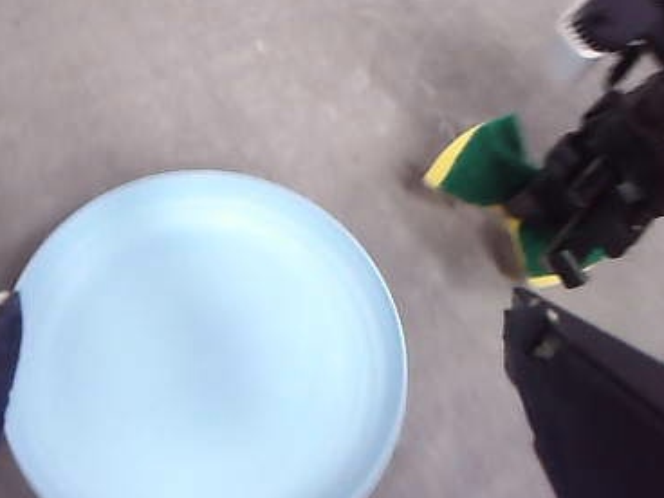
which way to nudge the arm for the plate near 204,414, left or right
left

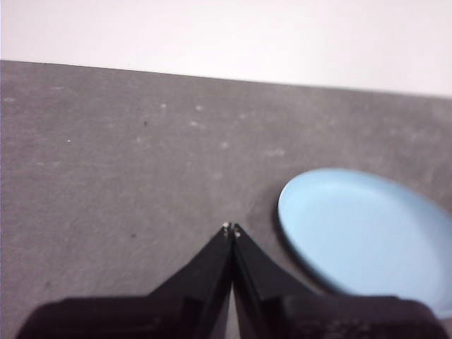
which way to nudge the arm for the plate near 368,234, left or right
right

